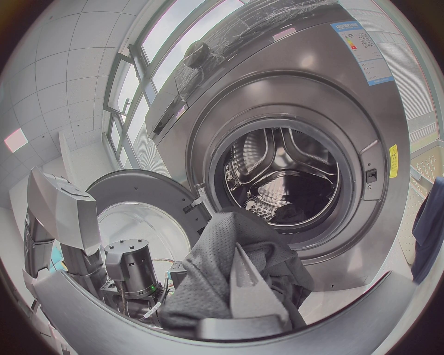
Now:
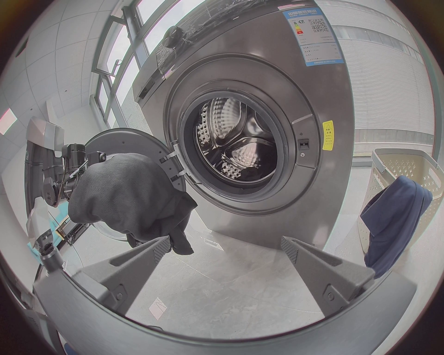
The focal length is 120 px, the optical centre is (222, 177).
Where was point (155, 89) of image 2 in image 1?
[175, 122]
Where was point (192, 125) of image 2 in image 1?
[223, 163]
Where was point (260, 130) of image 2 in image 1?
[290, 161]
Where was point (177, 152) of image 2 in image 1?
[203, 198]
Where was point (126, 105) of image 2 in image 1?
[138, 142]
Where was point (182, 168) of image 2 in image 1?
[211, 216]
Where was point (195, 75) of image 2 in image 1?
[230, 100]
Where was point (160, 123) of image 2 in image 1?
[182, 163]
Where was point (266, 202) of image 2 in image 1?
[322, 247]
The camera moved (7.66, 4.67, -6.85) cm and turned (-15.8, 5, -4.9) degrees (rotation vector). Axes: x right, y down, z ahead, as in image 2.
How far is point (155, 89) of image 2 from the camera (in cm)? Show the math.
Same point in image 1: (175, 122)
Lens distortion: too large to triangulate
Depth by eye ≈ 28.2 cm
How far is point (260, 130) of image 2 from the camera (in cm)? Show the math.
Same point in image 1: (290, 161)
Lens distortion: too large to triangulate
Depth by eye ≈ 49.1 cm
